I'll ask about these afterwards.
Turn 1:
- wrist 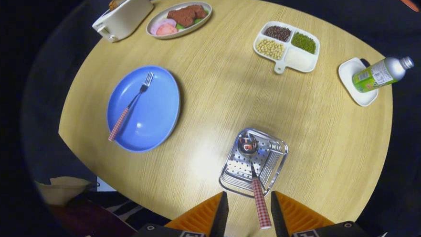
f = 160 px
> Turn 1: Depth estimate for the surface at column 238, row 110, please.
Its depth is about 12.0 inches.
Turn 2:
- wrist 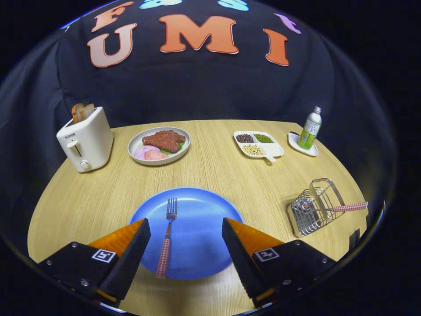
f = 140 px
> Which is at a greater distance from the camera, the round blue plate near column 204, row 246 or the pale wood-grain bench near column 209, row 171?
The pale wood-grain bench is deeper.
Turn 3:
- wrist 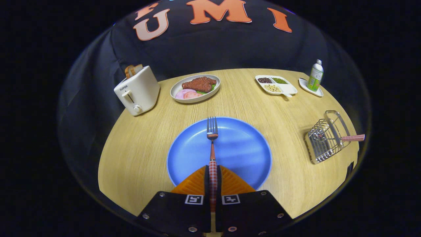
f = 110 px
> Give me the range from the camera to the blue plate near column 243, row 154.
Depth: 7.8 inches.
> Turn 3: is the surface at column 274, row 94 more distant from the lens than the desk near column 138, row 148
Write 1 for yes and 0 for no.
1
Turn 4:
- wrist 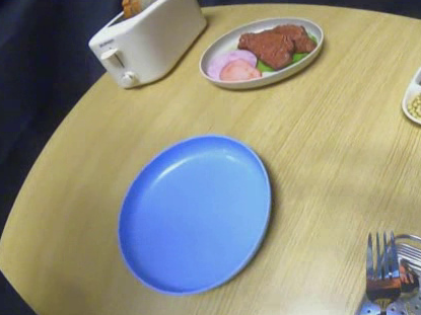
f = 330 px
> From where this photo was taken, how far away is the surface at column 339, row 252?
About 11.7 inches from the camera.
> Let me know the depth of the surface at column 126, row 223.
Somewhere near 16.4 inches.
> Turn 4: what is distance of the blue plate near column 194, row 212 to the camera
15.4 inches, roughly.
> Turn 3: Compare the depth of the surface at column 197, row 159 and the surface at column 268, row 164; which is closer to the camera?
The surface at column 268, row 164 is closest.
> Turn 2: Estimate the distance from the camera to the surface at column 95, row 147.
The surface at column 95, row 147 sits about 11.6 inches away.
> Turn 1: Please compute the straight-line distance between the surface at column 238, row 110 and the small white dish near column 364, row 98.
Roughly 13.3 inches in a straight line.
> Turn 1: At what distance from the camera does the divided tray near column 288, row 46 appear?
Its depth is about 11.8 inches.
